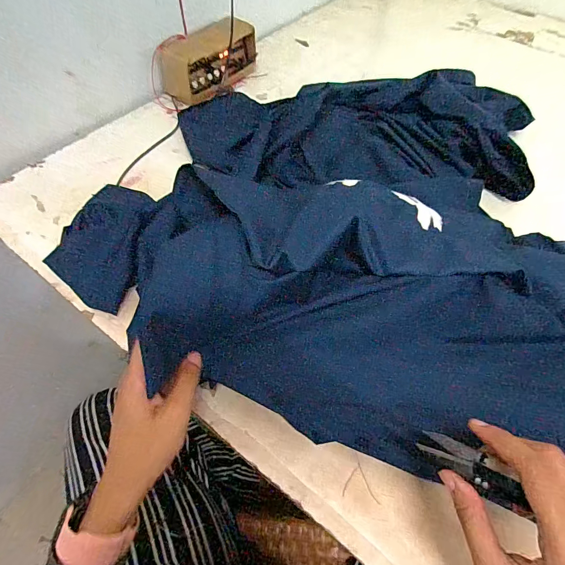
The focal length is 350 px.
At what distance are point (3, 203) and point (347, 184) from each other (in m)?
0.466

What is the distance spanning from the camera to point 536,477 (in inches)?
8.09

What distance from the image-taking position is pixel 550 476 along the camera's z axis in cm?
20.7

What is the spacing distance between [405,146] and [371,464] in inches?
16.77

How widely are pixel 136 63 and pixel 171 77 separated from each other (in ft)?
0.204

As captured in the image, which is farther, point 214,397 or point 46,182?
point 46,182

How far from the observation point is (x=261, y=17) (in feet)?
2.677

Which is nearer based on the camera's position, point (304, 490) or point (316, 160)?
point (304, 490)

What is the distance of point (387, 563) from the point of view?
0.955 ft

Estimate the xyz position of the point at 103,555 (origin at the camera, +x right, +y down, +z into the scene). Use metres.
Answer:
(-0.130, 0.199, 0.258)

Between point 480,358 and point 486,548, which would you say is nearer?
point 486,548

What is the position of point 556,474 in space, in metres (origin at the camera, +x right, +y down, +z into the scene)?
(0.162, 0.113, 0.209)

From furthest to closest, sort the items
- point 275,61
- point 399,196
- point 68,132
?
1. point 275,61
2. point 68,132
3. point 399,196

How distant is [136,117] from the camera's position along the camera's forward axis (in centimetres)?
61.9

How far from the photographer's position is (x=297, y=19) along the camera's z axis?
0.855 m

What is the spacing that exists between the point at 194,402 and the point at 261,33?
838 mm

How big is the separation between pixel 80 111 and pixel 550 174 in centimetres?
75.9

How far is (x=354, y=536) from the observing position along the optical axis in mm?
302

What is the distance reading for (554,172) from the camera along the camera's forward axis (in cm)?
57.4

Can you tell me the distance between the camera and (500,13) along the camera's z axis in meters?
0.860

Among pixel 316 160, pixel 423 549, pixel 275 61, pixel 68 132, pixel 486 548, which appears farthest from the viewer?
pixel 275 61

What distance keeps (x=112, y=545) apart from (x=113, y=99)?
24.54 inches

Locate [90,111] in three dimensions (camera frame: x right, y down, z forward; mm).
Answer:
(-312, -279, 576)
